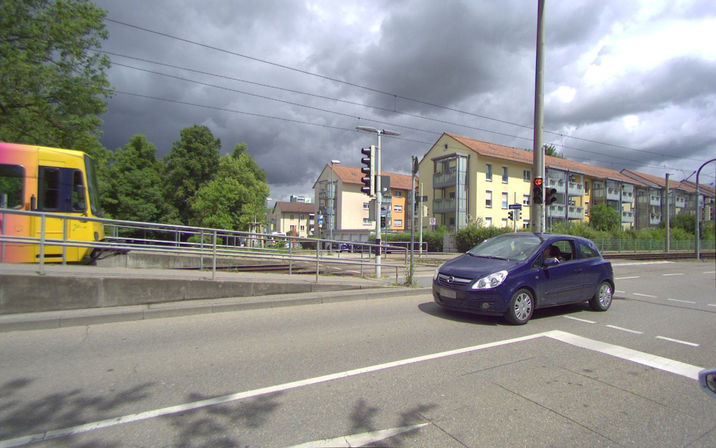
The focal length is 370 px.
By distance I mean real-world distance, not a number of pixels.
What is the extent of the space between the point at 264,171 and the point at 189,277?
7215cm

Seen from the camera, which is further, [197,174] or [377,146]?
[197,174]

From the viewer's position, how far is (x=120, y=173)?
2172 inches

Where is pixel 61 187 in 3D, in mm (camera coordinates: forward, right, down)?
(10015, -8165, -1023)

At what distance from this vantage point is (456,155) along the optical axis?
3629cm

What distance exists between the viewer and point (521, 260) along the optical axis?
6477mm

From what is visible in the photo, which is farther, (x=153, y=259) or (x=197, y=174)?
(x=197, y=174)

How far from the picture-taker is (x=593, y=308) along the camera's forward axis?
23.8 ft

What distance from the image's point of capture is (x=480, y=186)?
121 feet

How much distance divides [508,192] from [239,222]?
113 ft

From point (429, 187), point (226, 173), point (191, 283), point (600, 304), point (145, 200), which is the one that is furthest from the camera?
point (145, 200)

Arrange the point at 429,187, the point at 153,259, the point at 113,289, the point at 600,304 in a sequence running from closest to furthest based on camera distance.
1. the point at 113,289
2. the point at 600,304
3. the point at 153,259
4. the point at 429,187

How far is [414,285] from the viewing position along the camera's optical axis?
8780mm

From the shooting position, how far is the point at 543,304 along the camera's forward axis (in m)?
6.32

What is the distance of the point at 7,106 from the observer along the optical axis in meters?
15.6

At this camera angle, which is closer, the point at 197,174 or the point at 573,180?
the point at 573,180

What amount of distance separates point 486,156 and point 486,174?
5.55 ft

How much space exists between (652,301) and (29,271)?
38.9 feet

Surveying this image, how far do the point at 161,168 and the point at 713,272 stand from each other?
7325cm

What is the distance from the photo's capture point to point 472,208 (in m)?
36.5

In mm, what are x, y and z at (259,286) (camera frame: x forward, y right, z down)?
(7172, -1975, 1132)

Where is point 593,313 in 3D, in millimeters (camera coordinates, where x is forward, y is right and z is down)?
(6822, 4322, 1544)

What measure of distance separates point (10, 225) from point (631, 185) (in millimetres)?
66971
